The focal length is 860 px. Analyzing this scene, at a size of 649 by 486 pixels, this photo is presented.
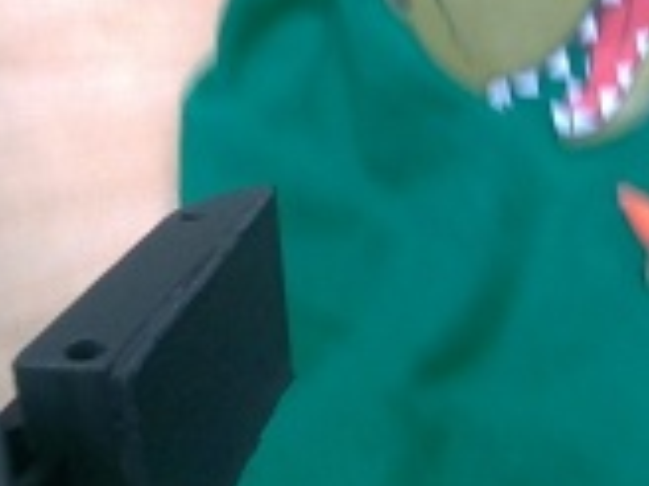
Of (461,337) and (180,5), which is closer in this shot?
(461,337)

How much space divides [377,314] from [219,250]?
9.5cm

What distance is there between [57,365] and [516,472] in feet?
0.352

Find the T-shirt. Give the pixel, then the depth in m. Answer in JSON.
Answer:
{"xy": [500, 464], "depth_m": 0.155}

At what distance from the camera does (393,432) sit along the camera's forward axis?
161 millimetres

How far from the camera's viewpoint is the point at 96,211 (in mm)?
197

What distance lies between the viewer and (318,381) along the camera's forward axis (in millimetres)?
168

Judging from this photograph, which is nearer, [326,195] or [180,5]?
[326,195]

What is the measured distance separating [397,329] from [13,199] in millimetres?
89

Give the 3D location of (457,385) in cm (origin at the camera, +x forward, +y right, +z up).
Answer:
(16.3, 2.5, -2.7)

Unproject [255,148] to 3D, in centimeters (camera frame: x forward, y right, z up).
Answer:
(19.6, -1.4, 2.1)

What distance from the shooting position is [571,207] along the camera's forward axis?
17.9 centimetres

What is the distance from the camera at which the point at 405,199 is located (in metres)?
0.186

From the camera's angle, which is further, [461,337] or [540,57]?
[540,57]

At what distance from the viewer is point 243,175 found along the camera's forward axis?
0.633 feet

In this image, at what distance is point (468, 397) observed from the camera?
0.532 feet

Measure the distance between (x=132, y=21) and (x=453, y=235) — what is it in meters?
0.102

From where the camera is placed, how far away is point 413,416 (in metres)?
0.162
